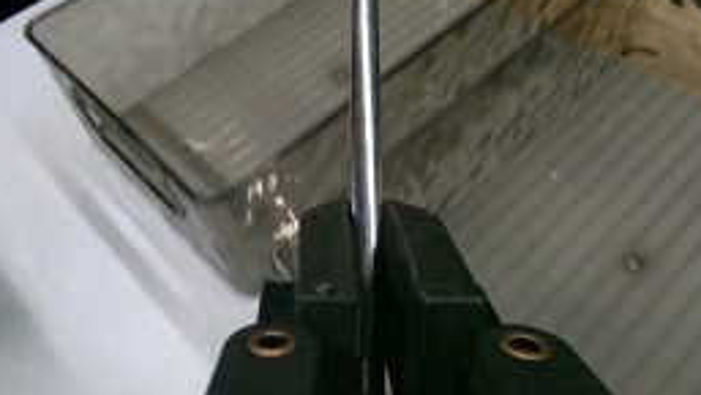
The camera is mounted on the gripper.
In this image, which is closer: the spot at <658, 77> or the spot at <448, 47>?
spot at <448, 47>
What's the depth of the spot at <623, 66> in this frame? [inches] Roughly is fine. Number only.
13
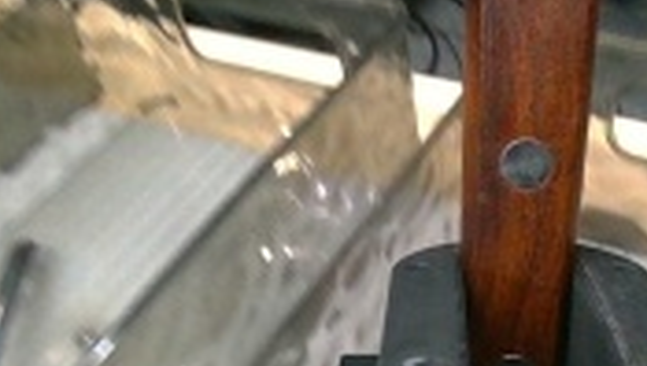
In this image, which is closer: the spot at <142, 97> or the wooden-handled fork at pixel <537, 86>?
wooden-handled fork at pixel <537, 86>
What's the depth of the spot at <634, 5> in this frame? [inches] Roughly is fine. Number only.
59
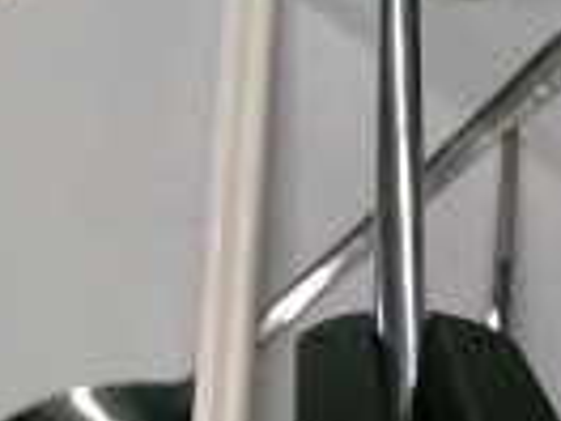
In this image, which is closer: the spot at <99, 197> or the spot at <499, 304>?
spot at <499, 304>
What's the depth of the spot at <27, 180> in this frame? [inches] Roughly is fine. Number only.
9
